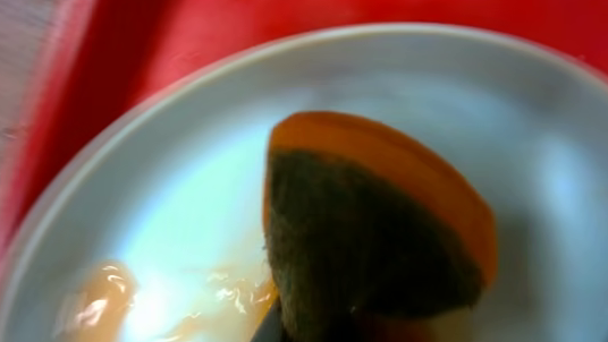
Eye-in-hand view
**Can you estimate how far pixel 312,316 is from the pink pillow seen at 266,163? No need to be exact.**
Not in the image.

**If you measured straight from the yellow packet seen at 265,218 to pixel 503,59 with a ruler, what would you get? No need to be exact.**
Not in view.

**I want to know how far pixel 411,179 is from the camera. No need to be exact.**
100 mm.

**Say the depth of the orange sponge seen at 366,228. No need to be exact.**
93 mm.

